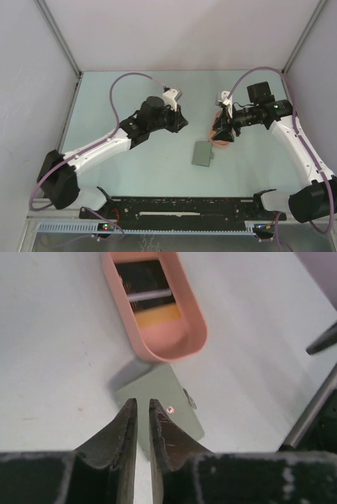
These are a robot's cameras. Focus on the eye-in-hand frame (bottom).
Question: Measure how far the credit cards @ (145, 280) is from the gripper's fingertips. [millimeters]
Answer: 284

